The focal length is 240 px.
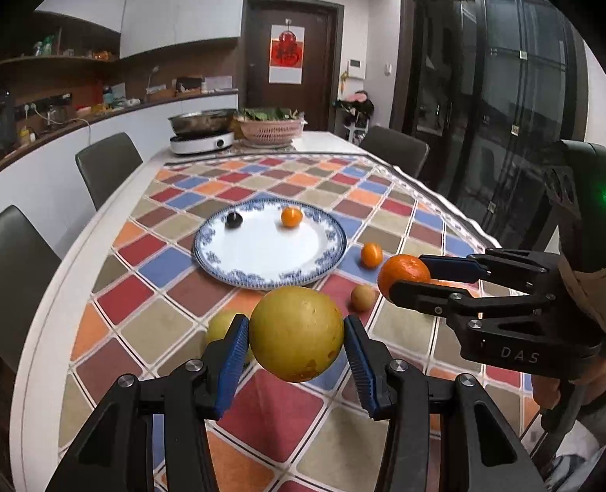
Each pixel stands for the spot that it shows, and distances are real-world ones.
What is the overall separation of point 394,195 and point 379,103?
6.008 feet

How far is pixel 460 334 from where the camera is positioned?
3.60 inches

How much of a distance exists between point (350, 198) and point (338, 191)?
0.126 feet

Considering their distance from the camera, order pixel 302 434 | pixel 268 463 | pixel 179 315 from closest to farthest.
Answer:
pixel 268 463 → pixel 302 434 → pixel 179 315

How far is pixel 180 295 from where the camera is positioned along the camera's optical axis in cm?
25.1

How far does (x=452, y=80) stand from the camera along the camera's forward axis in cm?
113.7

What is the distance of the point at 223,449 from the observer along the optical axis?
0.126 metres

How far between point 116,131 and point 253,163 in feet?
4.322

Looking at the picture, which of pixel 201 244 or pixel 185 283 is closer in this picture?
pixel 185 283

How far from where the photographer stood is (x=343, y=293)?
27.5 centimetres

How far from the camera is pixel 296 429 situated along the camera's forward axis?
0.148 m

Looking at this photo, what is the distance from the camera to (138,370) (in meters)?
0.167

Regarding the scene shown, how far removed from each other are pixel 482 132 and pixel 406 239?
1324 mm

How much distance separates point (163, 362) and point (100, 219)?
39.9 centimetres

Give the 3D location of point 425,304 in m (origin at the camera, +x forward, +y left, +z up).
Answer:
(0.127, -0.073, -0.034)

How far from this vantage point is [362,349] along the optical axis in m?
0.089

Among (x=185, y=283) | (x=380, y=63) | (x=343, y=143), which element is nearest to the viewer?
(x=185, y=283)

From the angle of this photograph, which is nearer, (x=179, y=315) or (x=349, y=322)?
(x=349, y=322)

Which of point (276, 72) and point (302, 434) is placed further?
point (276, 72)

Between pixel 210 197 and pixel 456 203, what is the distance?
1539 mm

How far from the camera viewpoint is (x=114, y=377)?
15.2cm

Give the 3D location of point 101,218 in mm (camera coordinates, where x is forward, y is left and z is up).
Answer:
(387, 435, 68)

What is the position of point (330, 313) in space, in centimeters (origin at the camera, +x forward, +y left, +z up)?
(10.7, -1.3, -3.1)
